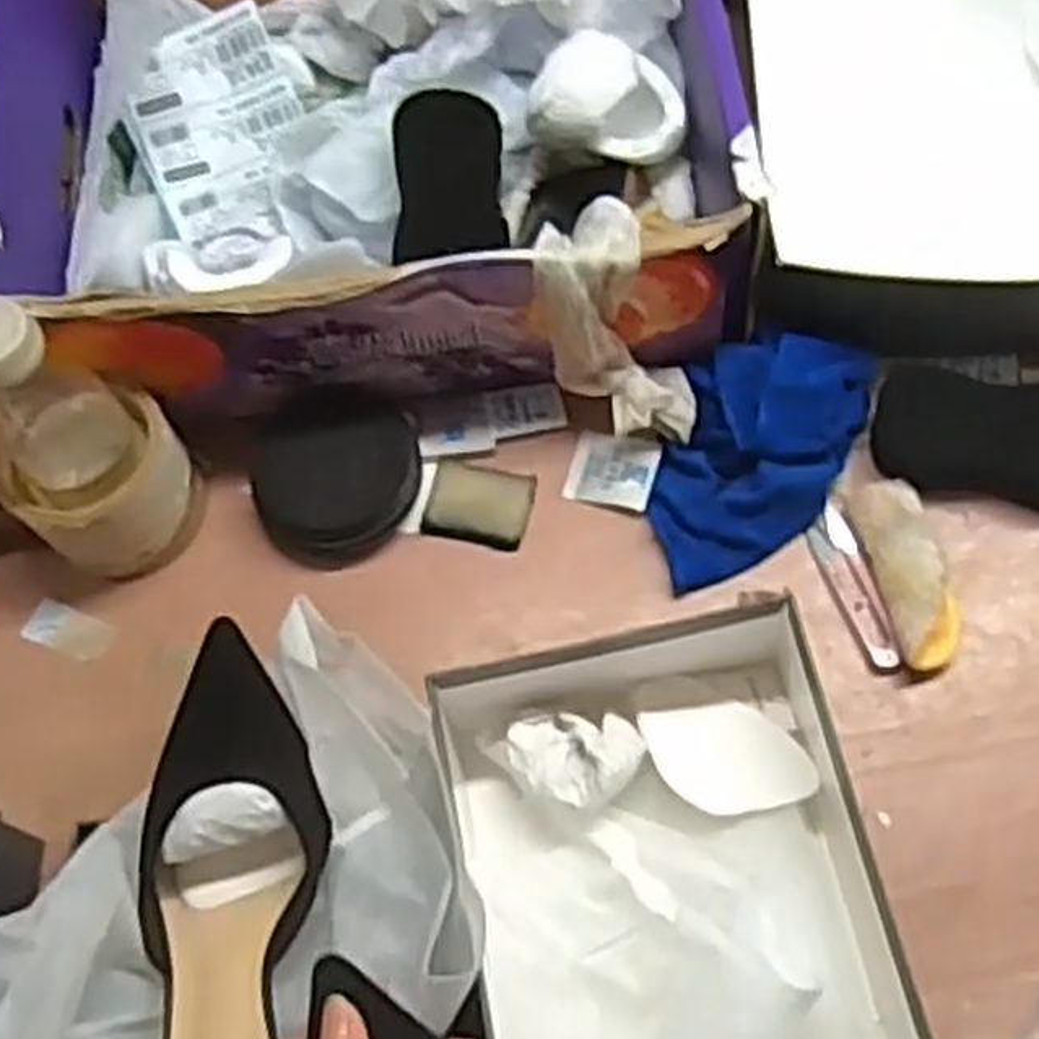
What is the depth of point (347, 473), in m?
0.67
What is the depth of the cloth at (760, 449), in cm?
68.5
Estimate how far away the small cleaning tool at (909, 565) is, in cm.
66.6
